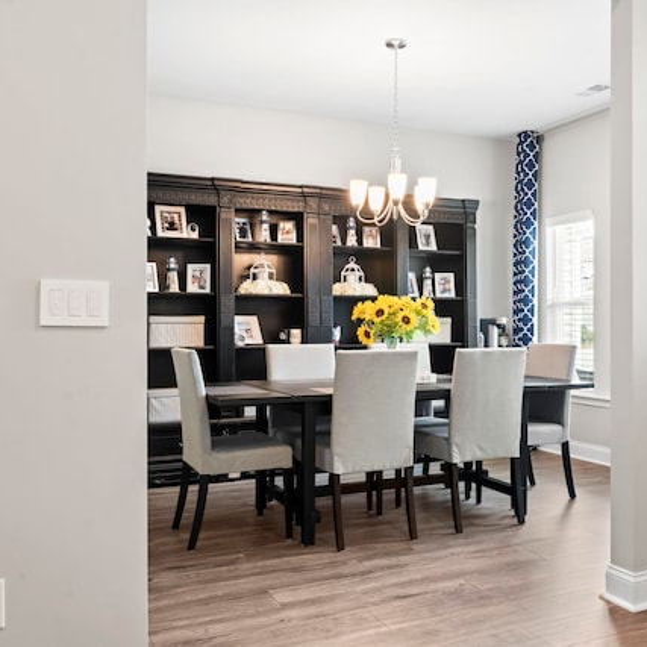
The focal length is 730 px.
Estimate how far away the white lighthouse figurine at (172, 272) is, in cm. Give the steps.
Endpoints: (172, 256), (172, 292)
True size ≈ 28.6 cm
Size in the image = 292 − 256 = 36 px
Distance = focal length × true size / size in the image = 730 × 28.6 / 36 = 579.9 cm
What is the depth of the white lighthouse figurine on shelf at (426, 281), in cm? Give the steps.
Endpoints: (427, 265), (427, 297)
True size ≈ 29.8 cm
Size in the image = 297 − 265 = 32 px
Distance = focal length × true size / size in the image = 730 × 29.8 / 32 = 679.8 cm
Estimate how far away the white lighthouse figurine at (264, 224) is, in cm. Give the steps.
Endpoints: (263, 209), (263, 242)
True size ≈ 27.1 cm
Size in the image = 242 − 209 = 33 px
Distance = focal length × true size / size in the image = 730 × 27.1 / 33 = 599.5 cm
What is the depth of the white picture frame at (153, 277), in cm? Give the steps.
Endpoints: (151, 261), (152, 293)
True size ≈ 24.3 cm
Size in the image = √((152 − 151)² + (293 − 261)²) = 32 px
Distance = focal length × true size / size in the image = 730 × 24.3 / 32 = 554.3 cm
